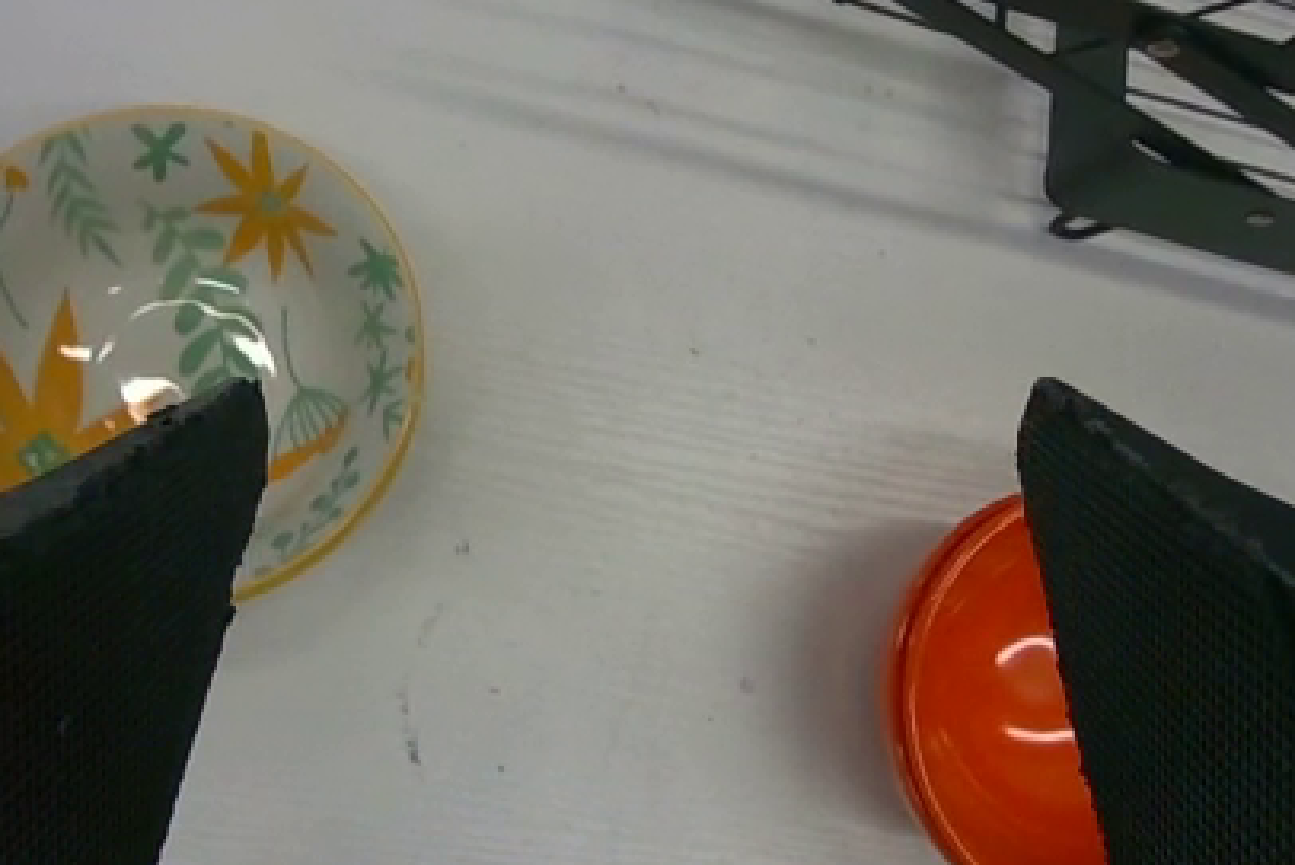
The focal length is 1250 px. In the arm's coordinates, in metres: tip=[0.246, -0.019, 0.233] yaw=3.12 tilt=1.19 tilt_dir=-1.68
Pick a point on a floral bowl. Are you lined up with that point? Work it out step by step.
Floral bowl: at (148, 256)
Where the gripper would land if lowered straight down: (476, 600)
Error right in the picture ≈ -0.096 m
Error up in the picture ≈ 0.085 m
Picture right, in the arm's axes = (cos(yaw), sin(yaw)) = (cos(3.12), sin(3.12)) = (-1.000, 0.022)
Picture up, in the arm's axes = (-sin(yaw), cos(yaw)) = (-0.022, -1.000)
Move = error right · picture right + error up · picture up = -0.096 · (-1.000, 0.022) + 0.085 · (-0.022, -1.000) = (0.094, -0.087) m
Target = tip + move = (0.246, -0.019) + (0.094, -0.087) = (0.340, -0.106) m
Length of the move = √(0.094² + (-0.087)²) = 0.128 m
Lined up (within 0.02 m)? 0.128 ≥ 0.02, so no
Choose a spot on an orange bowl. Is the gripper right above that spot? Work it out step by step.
Orange bowl: at (984, 745)
Where the gripper would land if lowered straight down: (476, 600)
Error right in the picture ≈ 0.140 m
Error up in the picture ≈ -0.039 m
Picture right, in the arm's axes = (cos(yaw), sin(yaw)) = (cos(3.12), sin(3.12)) = (-1.000, 0.022)
Picture up, in the arm's axes = (-sin(yaw), cos(yaw)) = (-0.022, -1.000)
Move = error right · picture right + error up · picture up = 0.140 · (-1.000, 0.022) + (-0.039) · (-0.022, -1.000) = (-0.139, 0.042) m
Target = tip + move = (0.246, -0.019) + (-0.139, 0.042) = (0.107, 0.023) m
Length of the move = √((-0.139)² + 0.042²) = 0.145 m
Lined up (within 0.02 m)? 0.145 ≥ 0.02, so no
